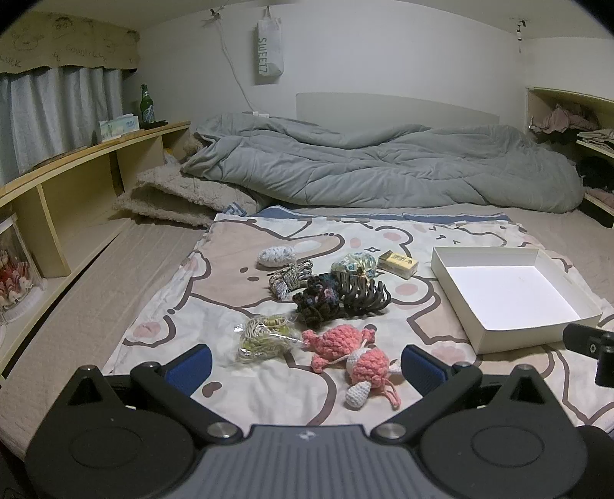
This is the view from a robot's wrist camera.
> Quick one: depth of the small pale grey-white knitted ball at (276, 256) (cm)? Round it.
It's about 60 centimeters away.
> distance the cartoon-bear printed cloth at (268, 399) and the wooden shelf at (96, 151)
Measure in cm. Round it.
Just about 81 centimeters.
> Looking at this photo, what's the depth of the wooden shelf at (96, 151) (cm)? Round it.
It's about 60 centimeters away.
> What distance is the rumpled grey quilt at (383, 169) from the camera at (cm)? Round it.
Approximately 96 centimeters.
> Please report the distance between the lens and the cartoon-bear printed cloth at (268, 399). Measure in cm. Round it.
Maybe 32 centimeters.
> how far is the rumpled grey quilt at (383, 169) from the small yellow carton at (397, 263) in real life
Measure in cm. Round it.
About 57 centimeters.
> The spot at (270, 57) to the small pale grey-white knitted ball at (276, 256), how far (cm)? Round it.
About 105 centimeters apart.
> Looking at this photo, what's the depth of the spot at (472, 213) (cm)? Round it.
That's 86 centimeters.
